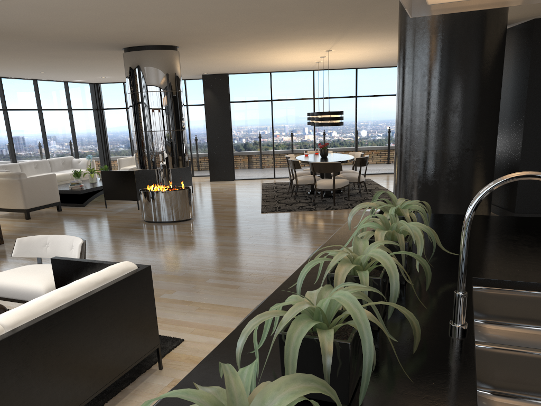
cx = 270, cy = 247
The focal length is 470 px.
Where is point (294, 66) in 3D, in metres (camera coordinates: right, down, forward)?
(0.56, -4.23, 10.89)

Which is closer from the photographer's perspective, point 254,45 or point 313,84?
point 254,45

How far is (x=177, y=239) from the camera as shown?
263 inches

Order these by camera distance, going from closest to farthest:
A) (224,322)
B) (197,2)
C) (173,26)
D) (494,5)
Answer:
(494,5)
(224,322)
(197,2)
(173,26)

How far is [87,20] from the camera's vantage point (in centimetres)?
516

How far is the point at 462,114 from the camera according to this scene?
11.1ft

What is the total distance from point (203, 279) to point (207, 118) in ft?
26.9

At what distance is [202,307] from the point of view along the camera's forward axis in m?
4.21

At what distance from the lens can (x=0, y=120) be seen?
10.6 meters

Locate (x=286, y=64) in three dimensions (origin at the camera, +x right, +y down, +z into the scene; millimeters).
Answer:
(350, -4104, 10469)

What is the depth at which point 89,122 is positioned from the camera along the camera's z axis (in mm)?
13077

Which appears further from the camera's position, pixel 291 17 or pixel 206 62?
pixel 206 62

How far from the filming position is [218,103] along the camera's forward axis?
12.1 metres

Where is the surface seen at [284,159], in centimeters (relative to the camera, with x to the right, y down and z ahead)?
(38, -237, 1259)

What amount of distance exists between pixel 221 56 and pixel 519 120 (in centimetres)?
518

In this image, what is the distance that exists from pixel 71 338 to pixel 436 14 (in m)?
2.35

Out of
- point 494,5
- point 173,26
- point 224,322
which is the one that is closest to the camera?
point 494,5

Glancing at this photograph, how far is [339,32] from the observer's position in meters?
6.60

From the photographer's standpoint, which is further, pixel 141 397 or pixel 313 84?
pixel 313 84

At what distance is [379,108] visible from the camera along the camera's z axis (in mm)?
12200

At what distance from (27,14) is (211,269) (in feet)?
10.6

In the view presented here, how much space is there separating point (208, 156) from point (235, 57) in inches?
153

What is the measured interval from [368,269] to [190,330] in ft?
8.93
